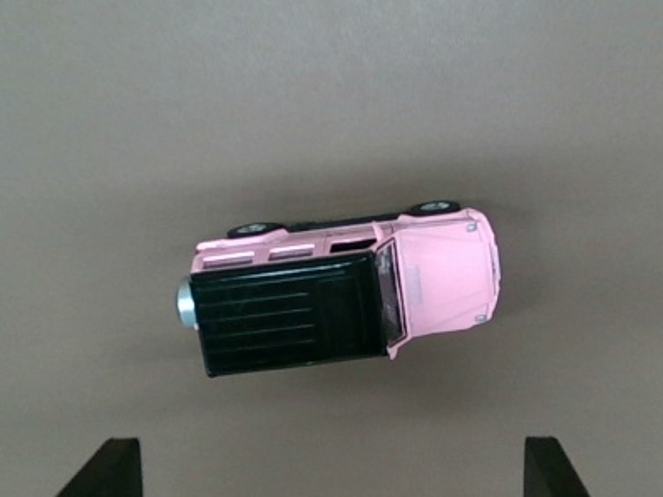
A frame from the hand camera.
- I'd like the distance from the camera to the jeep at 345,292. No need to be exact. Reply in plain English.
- I'd estimate 25 cm.
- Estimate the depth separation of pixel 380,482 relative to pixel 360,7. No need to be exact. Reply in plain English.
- About 6 cm.
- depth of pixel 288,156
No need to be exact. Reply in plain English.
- Somewhere near 28 cm.
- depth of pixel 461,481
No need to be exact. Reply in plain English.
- Roughly 32 cm from the viewpoint.
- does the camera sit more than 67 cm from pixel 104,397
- No.
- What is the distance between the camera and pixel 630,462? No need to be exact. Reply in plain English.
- 31 cm, roughly.
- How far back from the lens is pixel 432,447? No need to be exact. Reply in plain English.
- Roughly 32 cm from the viewpoint.
